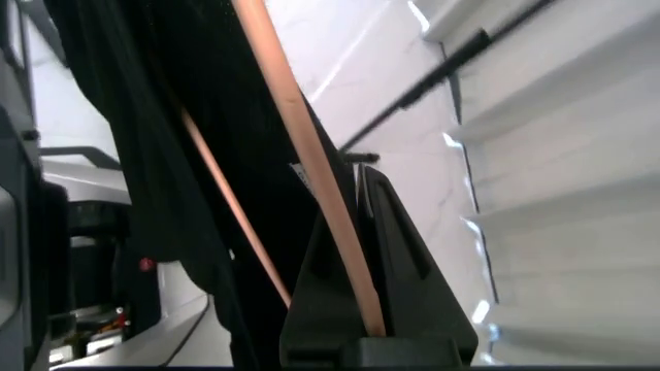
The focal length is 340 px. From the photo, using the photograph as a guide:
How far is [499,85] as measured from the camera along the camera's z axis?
1.395 m

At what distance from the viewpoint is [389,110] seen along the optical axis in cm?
91.4

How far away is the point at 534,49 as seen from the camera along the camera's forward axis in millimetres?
1233

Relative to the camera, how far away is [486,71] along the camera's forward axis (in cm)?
147.7

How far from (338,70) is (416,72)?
41.0cm

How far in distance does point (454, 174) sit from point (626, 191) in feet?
2.078

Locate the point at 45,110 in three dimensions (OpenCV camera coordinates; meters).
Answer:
(-0.806, -0.215, 0.944)

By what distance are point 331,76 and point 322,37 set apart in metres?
0.183

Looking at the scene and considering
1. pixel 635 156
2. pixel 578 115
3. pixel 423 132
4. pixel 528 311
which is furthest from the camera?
pixel 423 132

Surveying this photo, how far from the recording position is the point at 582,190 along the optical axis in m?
1.054

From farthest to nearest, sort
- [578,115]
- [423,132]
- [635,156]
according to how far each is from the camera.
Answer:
[423,132] > [578,115] > [635,156]

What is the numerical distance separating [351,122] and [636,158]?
0.915 metres

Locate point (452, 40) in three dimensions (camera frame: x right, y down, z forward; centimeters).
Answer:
(60.6, -70.6, 161.4)

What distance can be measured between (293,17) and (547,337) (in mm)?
1550

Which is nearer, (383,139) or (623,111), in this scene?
(623,111)

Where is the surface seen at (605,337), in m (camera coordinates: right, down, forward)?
(0.832, 0.454, 0.982)

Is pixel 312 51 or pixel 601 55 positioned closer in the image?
pixel 601 55

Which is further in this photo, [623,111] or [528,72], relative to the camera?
[528,72]

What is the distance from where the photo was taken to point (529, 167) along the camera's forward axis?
1275 millimetres

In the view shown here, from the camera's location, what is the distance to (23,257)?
0.281 m

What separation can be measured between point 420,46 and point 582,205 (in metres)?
0.998

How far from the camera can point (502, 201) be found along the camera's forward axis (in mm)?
1394

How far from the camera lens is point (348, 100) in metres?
1.389
